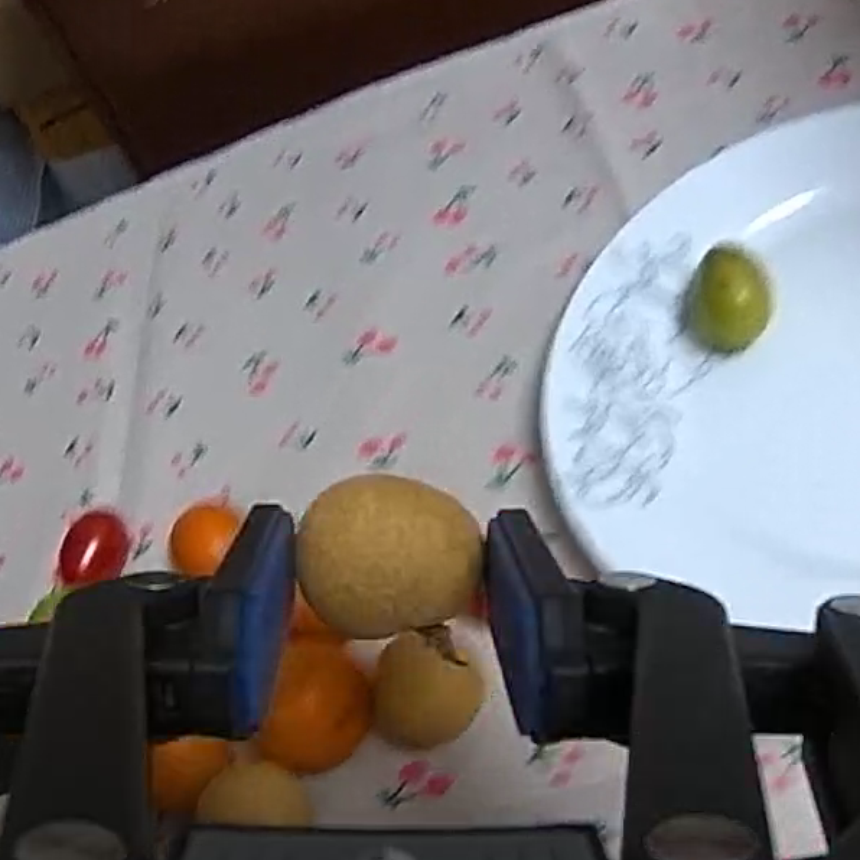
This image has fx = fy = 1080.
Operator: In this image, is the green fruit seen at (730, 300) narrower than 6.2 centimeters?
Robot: Yes
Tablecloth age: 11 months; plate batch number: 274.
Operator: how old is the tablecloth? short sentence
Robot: The tablecloth is 11 months old.
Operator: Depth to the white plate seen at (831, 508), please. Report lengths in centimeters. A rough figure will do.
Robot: 25 centimeters or so.
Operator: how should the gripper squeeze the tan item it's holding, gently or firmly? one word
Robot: Gently
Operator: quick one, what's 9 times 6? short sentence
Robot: 9 times 6 is 54.
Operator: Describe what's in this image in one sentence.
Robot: A gripper holds a tan, roundish fruit or vegetable above a patterned tablecloth, with more colorful produce below and a white plate with a green item on it to the right.
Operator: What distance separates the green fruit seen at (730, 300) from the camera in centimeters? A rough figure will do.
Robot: Somewhere near 29 centimeters.
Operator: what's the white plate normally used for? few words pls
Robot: Serving or holding food
